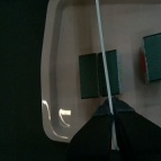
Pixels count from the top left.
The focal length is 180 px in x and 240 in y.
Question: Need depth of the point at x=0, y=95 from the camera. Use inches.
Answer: Maybe 11.5 inches.

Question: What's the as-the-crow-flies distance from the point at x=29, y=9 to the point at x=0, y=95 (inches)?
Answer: ~4.3 inches

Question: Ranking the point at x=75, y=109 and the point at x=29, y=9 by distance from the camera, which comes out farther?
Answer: It would be the point at x=29, y=9.

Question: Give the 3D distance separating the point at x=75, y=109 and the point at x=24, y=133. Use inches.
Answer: I get 3.3 inches.

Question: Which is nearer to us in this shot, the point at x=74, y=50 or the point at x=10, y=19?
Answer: The point at x=74, y=50 is in front.

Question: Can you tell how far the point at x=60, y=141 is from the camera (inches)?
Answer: I'd estimate 9.7 inches.

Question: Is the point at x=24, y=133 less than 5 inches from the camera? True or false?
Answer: false

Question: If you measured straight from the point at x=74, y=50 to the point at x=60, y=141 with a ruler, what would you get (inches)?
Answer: Just about 3.9 inches.

